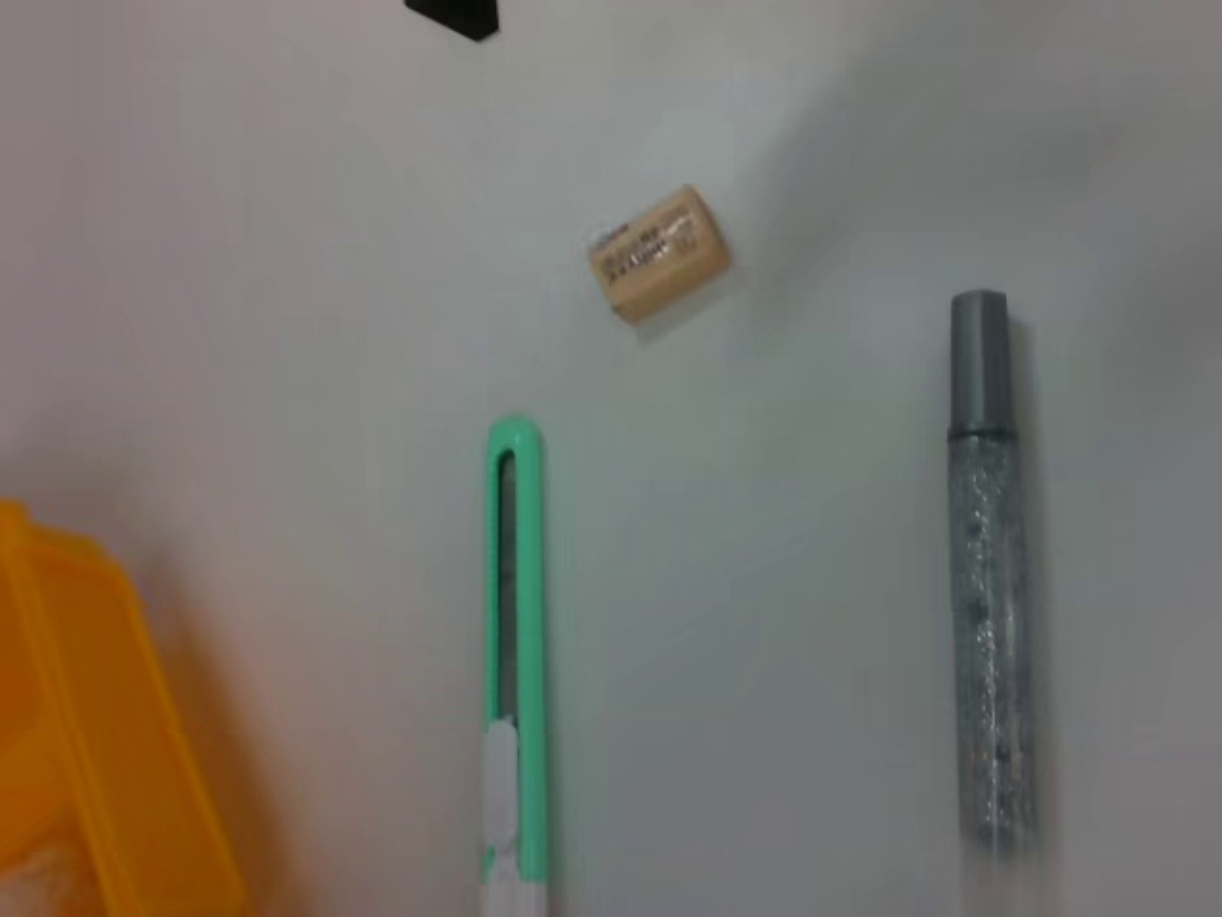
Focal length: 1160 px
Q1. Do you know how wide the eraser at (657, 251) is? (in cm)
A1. about 2.3 centimeters

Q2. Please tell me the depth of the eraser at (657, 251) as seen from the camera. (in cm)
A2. about 29.3 centimeters

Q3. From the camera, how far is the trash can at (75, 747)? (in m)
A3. about 0.273 meters

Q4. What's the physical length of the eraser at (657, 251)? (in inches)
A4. about 1.3 inches

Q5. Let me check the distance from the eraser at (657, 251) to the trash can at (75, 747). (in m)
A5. about 0.182 meters

